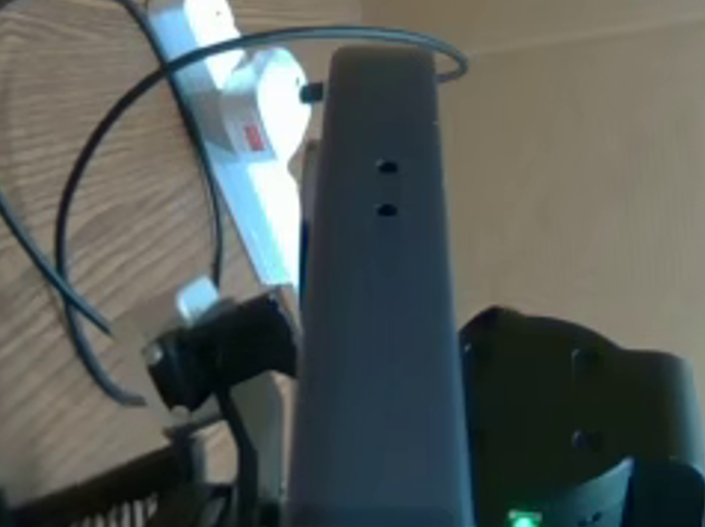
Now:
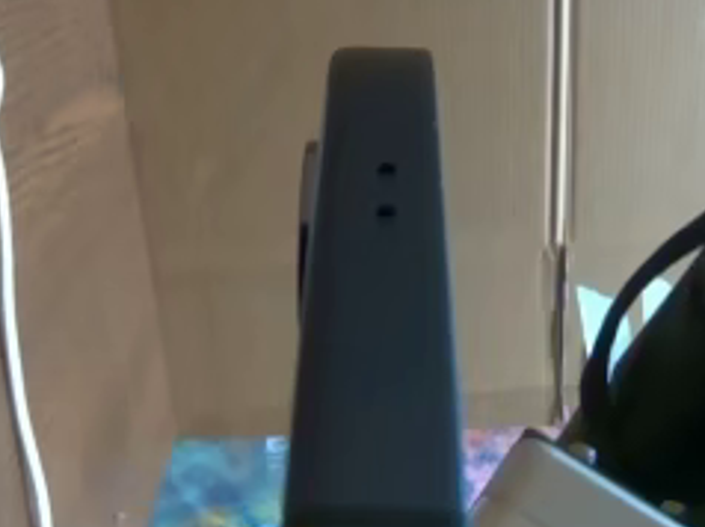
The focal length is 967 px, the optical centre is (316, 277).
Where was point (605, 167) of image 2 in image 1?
out of view
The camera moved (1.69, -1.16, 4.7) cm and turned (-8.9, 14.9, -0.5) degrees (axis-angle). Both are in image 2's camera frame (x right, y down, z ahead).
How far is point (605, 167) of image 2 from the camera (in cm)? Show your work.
Same point in image 1: out of view, so can't triangulate
Depth by eye ~ 100.4 cm
